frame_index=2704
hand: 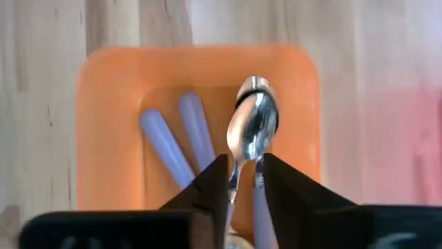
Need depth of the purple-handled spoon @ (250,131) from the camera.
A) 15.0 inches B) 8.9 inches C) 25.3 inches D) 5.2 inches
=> D
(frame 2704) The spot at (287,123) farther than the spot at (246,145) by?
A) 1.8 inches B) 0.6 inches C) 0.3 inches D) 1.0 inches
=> A
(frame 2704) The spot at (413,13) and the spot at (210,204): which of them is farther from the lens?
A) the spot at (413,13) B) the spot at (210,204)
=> A
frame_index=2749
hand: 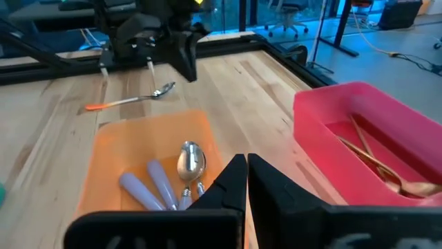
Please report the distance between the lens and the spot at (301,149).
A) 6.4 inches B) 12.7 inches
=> B
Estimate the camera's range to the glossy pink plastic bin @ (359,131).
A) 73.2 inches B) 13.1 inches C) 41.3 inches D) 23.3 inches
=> B
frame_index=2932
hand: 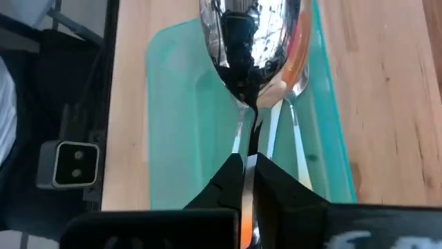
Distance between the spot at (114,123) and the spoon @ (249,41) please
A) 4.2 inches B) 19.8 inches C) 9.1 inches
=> C
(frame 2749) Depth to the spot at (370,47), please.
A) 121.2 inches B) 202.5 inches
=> A
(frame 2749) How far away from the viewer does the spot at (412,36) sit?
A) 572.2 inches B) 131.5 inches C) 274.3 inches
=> B
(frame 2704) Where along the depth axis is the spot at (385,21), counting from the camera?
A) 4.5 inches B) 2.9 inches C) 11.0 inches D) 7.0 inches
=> D
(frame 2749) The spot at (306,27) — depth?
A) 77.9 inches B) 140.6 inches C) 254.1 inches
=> B
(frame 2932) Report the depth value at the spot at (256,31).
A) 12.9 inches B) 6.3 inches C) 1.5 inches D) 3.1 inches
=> D
